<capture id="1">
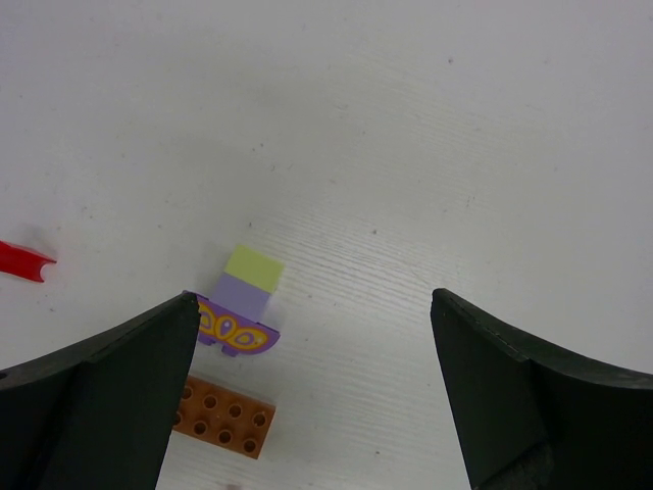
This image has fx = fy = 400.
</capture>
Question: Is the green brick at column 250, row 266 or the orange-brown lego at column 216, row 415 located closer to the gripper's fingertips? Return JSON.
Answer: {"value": "green brick"}

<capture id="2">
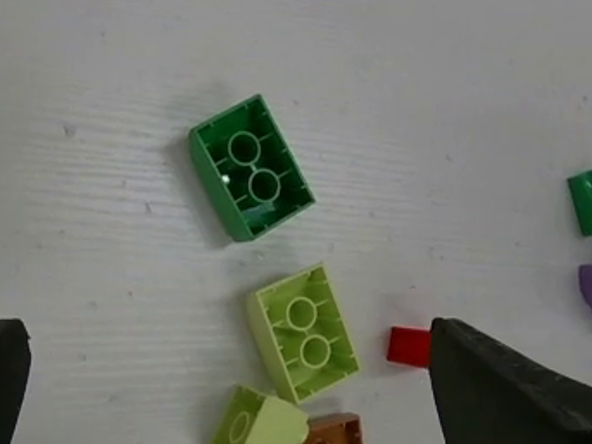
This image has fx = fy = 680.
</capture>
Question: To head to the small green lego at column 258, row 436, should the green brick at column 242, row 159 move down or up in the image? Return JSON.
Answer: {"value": "down"}

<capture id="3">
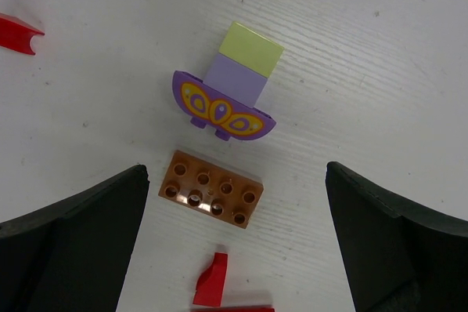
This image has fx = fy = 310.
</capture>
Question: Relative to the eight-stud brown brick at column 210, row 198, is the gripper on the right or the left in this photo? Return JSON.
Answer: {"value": "right"}

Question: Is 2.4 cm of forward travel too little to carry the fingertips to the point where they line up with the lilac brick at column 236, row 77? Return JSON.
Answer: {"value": true}

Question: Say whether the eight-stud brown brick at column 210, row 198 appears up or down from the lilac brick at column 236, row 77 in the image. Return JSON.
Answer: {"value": "down"}

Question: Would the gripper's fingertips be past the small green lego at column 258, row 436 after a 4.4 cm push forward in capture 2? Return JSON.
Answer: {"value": true}

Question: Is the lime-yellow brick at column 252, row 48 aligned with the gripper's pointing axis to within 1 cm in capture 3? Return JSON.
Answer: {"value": false}

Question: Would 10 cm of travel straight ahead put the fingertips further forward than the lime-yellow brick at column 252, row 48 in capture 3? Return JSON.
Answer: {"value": true}

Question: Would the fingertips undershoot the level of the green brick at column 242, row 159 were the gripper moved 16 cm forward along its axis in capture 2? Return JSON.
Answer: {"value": false}

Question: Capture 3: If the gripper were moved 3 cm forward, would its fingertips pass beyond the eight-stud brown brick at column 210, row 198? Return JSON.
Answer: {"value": true}

